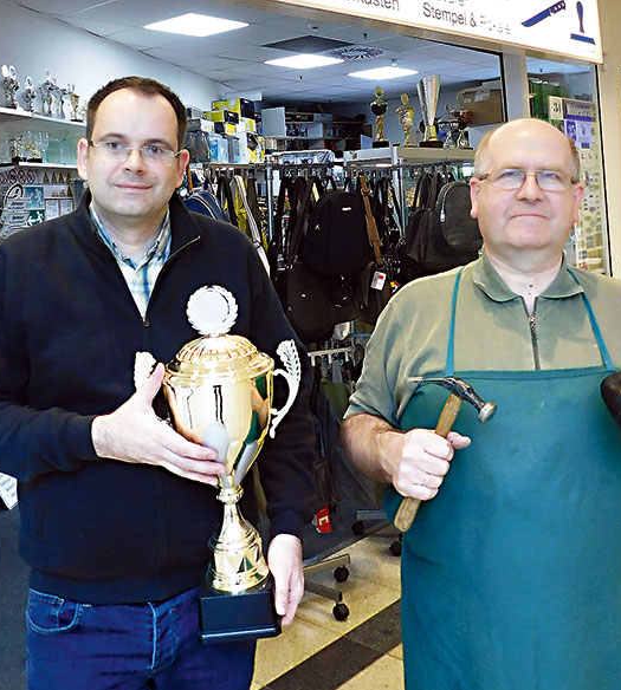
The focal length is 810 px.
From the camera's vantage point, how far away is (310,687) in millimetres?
2732

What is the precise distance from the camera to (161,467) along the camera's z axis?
1.34 m

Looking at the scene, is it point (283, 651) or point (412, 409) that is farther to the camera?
point (283, 651)

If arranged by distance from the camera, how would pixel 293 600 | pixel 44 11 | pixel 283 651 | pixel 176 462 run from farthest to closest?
pixel 44 11, pixel 283 651, pixel 293 600, pixel 176 462

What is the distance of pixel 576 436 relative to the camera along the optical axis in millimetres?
1343

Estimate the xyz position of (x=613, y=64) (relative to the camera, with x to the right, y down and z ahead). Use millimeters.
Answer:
(2298, -2131, 5931)

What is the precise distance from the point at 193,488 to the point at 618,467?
0.72 meters

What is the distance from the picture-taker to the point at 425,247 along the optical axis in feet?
12.1

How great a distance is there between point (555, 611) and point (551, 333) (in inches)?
18.3

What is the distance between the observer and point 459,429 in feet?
4.57

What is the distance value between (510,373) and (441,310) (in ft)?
0.64

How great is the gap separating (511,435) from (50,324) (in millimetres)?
776

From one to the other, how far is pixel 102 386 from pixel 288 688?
1798mm

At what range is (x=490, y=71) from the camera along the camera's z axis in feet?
34.9

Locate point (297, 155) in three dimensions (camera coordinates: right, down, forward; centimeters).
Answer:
(-6, -89, 374)

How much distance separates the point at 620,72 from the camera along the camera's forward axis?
19.7 feet

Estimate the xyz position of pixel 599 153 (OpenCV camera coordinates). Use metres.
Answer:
(2.20, -1.46, 6.00)

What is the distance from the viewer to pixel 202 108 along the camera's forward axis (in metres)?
9.80

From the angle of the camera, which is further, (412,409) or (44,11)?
(44,11)

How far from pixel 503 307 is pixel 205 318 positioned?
539mm

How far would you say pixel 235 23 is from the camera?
721cm

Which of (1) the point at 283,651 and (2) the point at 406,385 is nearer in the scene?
(2) the point at 406,385

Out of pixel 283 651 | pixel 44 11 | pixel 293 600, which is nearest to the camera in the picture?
pixel 293 600
